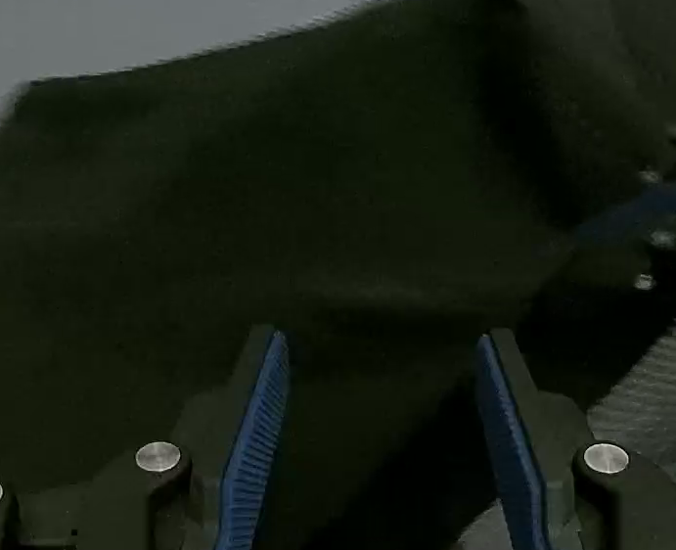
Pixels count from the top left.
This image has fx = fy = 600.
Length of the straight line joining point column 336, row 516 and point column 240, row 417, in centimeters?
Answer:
Approximately 9.0 cm.
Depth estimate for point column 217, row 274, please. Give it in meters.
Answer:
Point column 217, row 274 sits about 0.205 m away.
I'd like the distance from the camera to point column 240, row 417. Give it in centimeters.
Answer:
It's about 9.4 cm away.
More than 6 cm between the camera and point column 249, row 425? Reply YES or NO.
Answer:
YES.
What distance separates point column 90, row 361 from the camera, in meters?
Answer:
I'd estimate 0.185 m.
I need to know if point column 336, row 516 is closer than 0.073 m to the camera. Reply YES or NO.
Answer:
NO.
